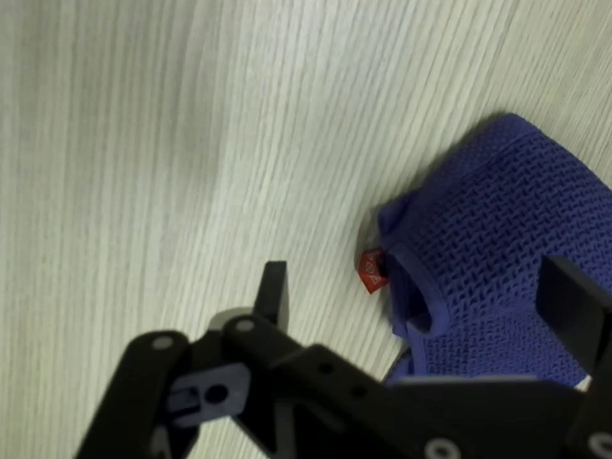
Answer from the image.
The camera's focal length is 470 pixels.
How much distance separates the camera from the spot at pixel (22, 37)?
0.161 meters from the camera.
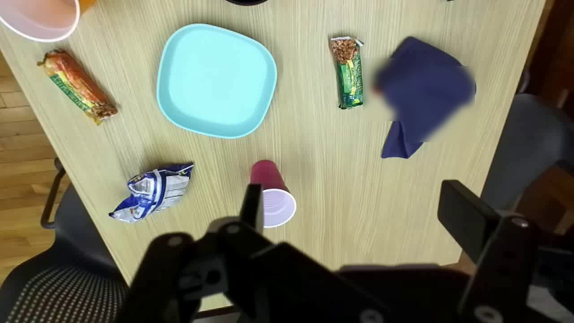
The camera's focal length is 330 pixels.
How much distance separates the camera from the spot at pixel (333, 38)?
0.553 meters from the camera.
